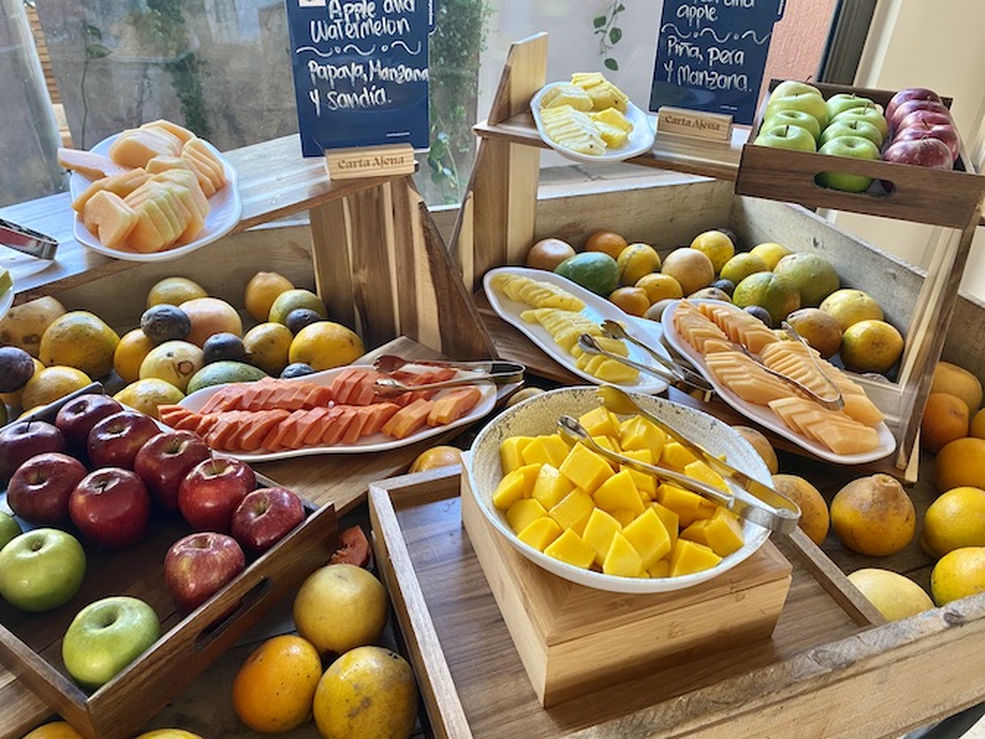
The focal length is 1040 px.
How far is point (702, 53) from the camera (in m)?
1.297
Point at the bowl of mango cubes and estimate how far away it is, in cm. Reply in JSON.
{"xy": [610, 496], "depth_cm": 83.7}
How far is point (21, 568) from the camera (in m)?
0.957
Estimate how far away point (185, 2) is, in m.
1.663
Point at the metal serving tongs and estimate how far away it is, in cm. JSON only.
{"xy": [736, 480], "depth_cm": 87.9}
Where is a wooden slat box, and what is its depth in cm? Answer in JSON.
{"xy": [619, 622], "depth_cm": 80.8}
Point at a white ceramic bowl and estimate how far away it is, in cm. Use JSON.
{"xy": [579, 405], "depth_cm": 97.7}
